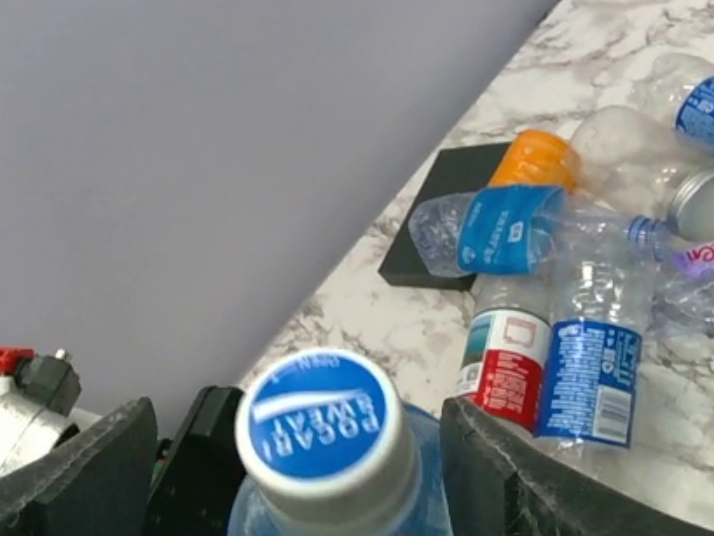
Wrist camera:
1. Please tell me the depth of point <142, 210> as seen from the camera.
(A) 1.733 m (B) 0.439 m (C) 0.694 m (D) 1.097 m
C
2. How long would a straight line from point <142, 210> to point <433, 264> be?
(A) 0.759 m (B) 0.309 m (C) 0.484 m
B
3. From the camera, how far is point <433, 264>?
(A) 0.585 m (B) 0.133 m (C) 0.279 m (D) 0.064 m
A
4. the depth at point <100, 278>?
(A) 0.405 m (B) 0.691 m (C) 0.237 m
B
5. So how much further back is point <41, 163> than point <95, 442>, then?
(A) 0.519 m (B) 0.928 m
A
